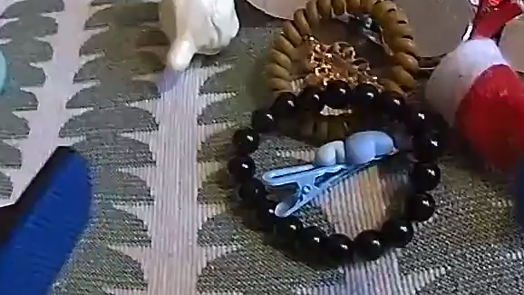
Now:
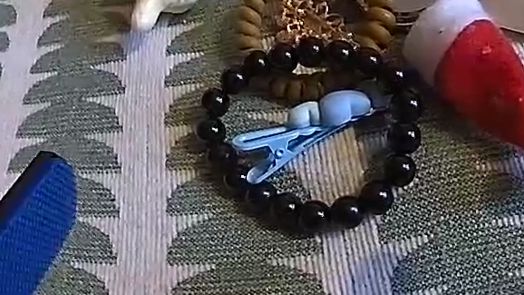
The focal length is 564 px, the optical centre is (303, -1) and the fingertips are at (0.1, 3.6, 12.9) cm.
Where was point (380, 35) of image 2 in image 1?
[403, 79]
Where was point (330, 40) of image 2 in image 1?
[356, 83]
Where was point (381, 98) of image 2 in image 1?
[403, 138]
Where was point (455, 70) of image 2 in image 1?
[473, 112]
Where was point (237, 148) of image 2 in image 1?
[266, 184]
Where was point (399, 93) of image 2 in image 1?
[420, 134]
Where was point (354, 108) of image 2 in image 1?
[377, 147]
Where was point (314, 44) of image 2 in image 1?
[340, 87]
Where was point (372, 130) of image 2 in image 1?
[395, 169]
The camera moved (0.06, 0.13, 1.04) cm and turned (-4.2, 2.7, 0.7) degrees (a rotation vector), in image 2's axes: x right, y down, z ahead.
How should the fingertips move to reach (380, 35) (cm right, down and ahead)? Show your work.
In image 1: (403, 79)
Lens distortion: small
With the camera's turn undone = (403, 79) rotated by (4.2, -2.7, -0.7) degrees = (376, 36)
Shift in x = 376 − 380 = -4 px, too small to triangulate
Estimated depth ≈ 17.7 cm
Right of the camera = (x − centre x) × depth / focal length = (380 − 303) × 17.7 / 564 = 2.4 cm
Down from the camera = (y − centre y) × depth / focal length = (35 − (-1)) × 17.7 / 564 = 1.1 cm
Offset = (right, down, depth) − fingertips = (2.4, 1.1, 17.7) − (0.1, 3.6, 12.9) = (2.3, -2.5, 4.8) cm
Would closing now pinch that exact spot? no
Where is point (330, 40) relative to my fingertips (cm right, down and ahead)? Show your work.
In image 1: (356, 83)
Lens distortion: small
With the camera's turn undone = (356, 83) rotated by (4.2, -2.7, -0.7) degrees = (330, 40)
Shift in x = 330 − 330 = 0 px, too small to triangulate
Estimated depth ≈ 19.3 cm
Right of the camera = (x − centre x) × depth / focal length = (330 − 303) × 19.3 / 564 = 0.9 cm
Down from the camera = (y − centre y) × depth / focal length = (40 − (-1)) × 19.3 / 564 = 1.4 cm
Offset = (right, down, depth) − fingertips = (0.9, 1.4, 19.3) − (0.1, 3.6, 12.9) = (0.8, -2.2, 6.4) cm
Would closing now pinch that exact spot? no
